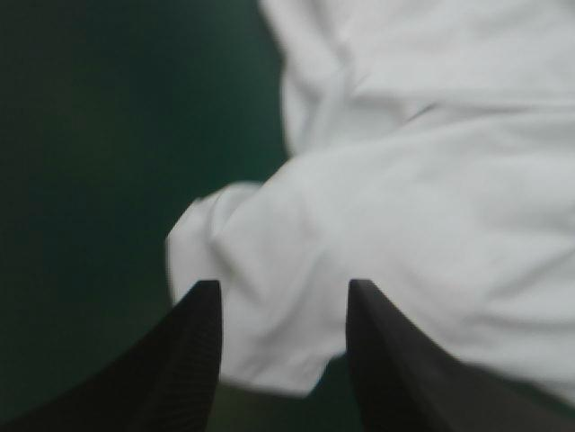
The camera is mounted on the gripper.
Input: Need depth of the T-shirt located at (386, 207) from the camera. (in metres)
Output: Measured from the camera, the T-shirt located at (386, 207) is 0.261 m away.
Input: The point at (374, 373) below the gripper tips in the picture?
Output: Yes.
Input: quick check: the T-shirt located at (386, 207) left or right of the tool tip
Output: In this image, the T-shirt located at (386, 207) sits on the gripper's right.
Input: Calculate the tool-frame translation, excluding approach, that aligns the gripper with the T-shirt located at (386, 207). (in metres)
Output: To center the T-shirt located at (386, 207) on the tool axis, the gripper moves 0.060 m to the right and 0.028 m down.
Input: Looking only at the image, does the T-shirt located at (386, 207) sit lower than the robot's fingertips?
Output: No.
